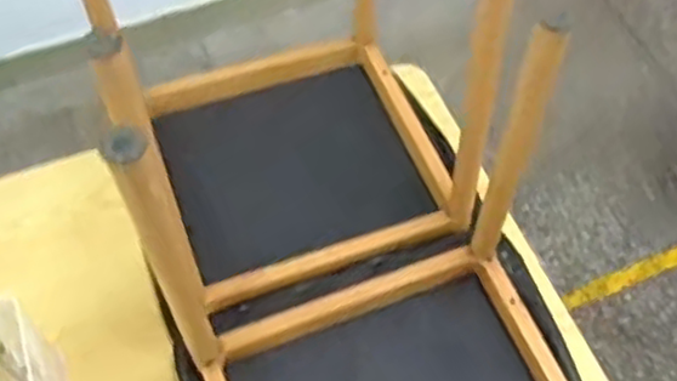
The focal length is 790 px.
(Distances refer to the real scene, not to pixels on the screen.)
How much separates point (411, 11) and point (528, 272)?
138.1cm

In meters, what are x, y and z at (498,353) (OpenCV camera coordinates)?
(0.166, 0.170, 0.801)

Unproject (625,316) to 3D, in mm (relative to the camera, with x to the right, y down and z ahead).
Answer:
(597, 261, 1587)

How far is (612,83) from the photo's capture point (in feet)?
6.207

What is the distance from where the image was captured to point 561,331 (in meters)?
0.850

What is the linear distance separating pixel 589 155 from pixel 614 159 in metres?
0.061

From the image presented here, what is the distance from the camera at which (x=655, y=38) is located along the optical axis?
191.9cm

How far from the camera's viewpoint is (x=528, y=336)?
2.624ft

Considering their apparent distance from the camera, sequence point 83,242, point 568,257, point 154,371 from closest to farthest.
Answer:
point 154,371, point 83,242, point 568,257

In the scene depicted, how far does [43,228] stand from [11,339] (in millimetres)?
232

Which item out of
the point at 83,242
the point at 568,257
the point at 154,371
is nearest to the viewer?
the point at 154,371

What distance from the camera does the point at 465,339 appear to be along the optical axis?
0.799 meters

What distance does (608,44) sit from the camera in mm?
1928

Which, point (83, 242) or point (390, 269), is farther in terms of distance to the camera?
point (83, 242)

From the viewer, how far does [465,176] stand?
33.46 inches

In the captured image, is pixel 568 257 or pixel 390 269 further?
pixel 568 257

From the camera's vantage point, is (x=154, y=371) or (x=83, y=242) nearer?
(x=154, y=371)

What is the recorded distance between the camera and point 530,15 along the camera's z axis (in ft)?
6.488

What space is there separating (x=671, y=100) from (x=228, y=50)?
1095mm

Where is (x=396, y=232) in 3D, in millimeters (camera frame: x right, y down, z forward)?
(65, 47, 877)

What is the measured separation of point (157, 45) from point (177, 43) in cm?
4.9

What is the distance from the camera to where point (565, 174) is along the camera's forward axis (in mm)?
1778

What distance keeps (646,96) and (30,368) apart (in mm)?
1586
